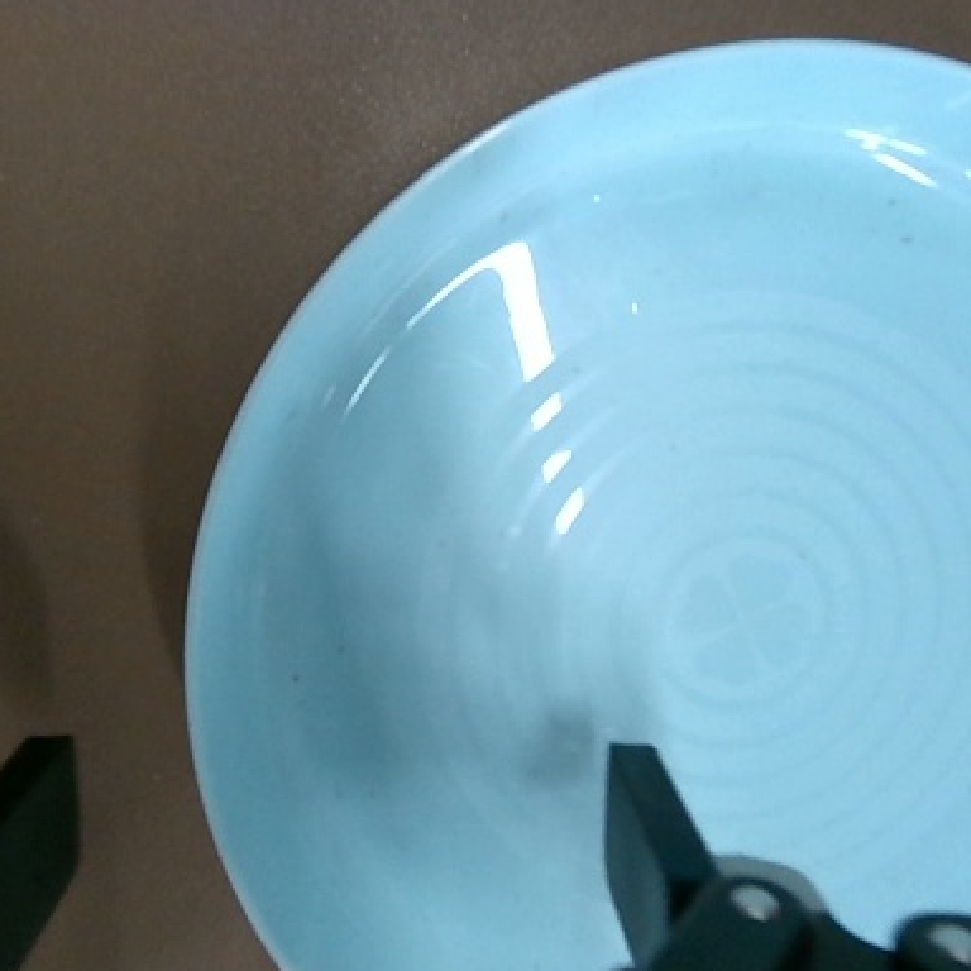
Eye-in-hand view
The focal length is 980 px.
1. What's the planar correction from the current tool axis to the pale blue plate at 749,426?
[A] right 6.7 cm, then down 5.8 cm
[B] right 6.7 cm, then up 5.8 cm
[C] left 6.7 cm, then down 5.8 cm
[D] left 6.7 cm, then up 5.8 cm
B
